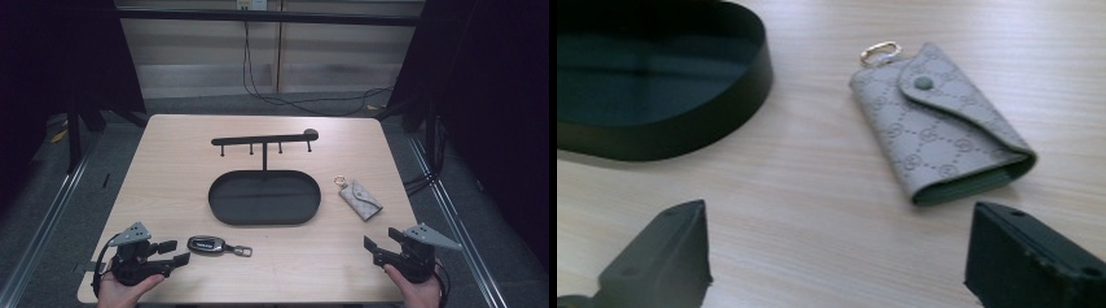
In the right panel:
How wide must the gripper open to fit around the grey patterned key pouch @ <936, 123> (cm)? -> 6.3 centimetres
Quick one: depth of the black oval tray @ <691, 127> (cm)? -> 23.6 centimetres
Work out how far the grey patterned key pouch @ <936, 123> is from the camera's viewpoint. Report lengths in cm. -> 20.7 centimetres
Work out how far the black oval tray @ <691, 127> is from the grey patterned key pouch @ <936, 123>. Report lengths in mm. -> 140 millimetres
